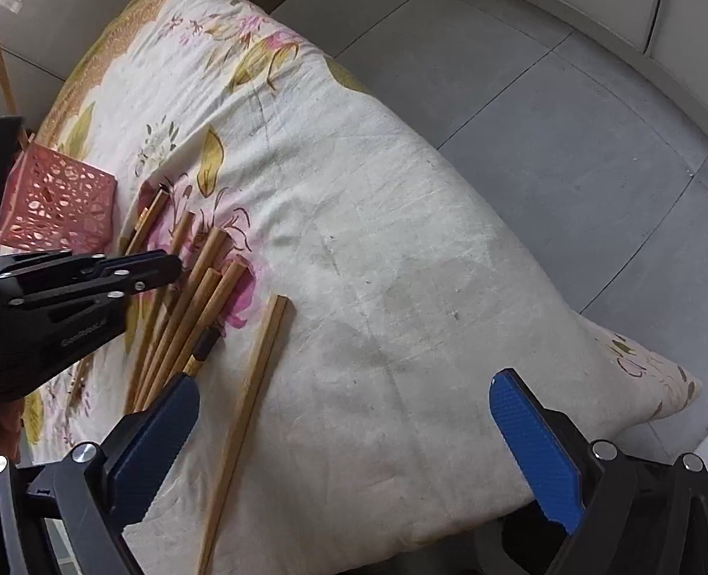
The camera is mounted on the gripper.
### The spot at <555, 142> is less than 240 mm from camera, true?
no

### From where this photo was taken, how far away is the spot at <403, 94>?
~524 mm

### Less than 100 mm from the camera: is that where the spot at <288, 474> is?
no

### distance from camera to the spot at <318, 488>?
~156 mm

